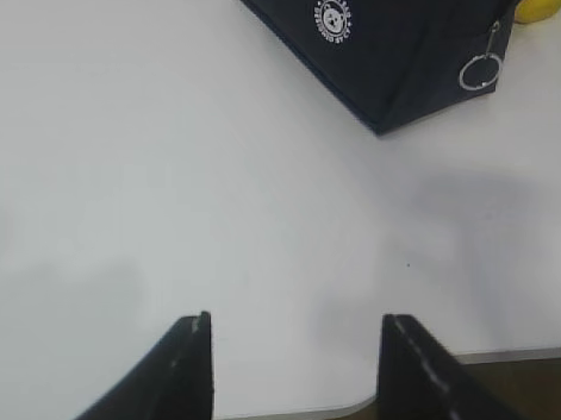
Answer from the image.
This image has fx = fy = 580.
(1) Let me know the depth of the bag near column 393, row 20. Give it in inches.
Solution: 14.0 in
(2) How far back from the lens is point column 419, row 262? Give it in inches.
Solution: 13.9 in
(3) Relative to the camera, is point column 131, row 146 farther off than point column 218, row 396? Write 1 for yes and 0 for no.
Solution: 1
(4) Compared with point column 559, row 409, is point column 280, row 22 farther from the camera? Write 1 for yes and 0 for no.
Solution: 0
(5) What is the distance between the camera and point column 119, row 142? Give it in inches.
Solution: 15.6 in
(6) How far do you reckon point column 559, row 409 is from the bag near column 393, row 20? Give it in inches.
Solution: 35.5 in
